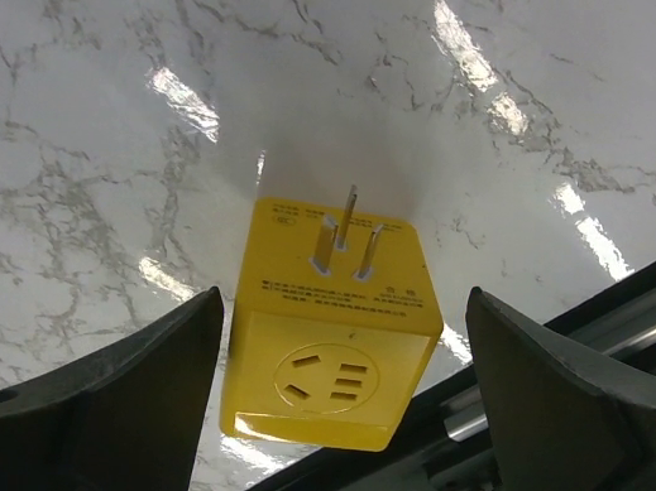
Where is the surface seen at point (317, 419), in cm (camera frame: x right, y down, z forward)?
(-0.3, 5.4, 15.3)

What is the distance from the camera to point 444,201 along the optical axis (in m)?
0.181

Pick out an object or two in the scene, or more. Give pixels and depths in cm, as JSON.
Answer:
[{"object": "yellow cube plug", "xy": [326, 335], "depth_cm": 13.3}]

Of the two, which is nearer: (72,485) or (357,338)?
(72,485)

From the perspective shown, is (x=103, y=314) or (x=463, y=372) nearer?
(x=103, y=314)

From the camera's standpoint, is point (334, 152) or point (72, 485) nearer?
point (72, 485)

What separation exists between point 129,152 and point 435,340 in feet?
0.384

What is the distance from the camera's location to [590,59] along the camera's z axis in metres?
0.152

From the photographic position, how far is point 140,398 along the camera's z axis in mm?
95

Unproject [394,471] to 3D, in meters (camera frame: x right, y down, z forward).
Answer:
(0.038, 0.128, 0.279)

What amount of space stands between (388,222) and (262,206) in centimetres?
4.6

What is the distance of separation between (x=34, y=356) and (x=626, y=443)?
0.234 m

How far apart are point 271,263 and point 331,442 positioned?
6.3cm

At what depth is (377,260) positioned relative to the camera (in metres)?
0.155

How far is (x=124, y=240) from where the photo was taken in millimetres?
189

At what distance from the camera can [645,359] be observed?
22.5 cm

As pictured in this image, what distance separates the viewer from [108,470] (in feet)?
0.271

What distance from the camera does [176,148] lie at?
0.168m
